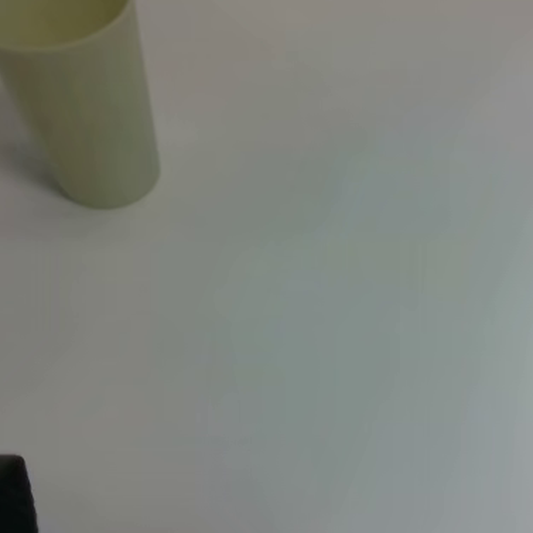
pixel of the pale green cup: (71, 85)
